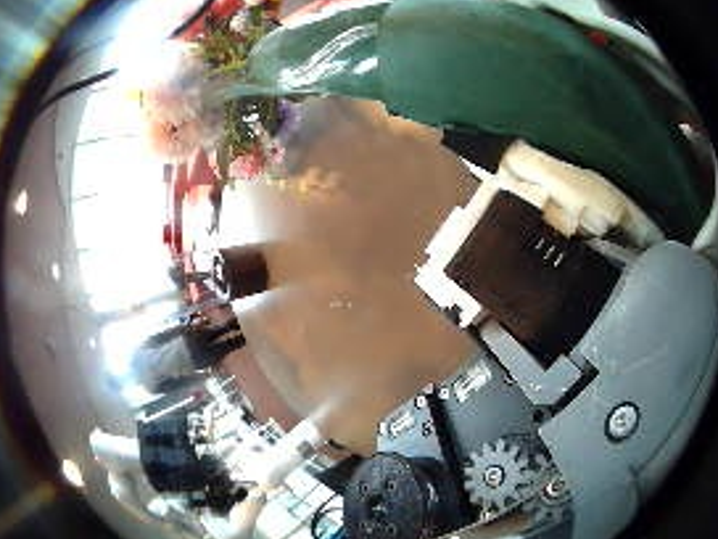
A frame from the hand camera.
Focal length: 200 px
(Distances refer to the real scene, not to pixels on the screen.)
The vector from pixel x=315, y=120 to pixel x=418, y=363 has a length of 38.4 cm.
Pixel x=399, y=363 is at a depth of 26.1 cm.
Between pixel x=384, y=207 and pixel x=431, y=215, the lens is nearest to pixel x=431, y=215.
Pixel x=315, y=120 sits 26.0 cm from the camera.
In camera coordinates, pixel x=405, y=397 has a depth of 26.8 cm.
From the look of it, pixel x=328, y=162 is 26.4 cm from the camera.
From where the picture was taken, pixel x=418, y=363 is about 24.4 cm away.
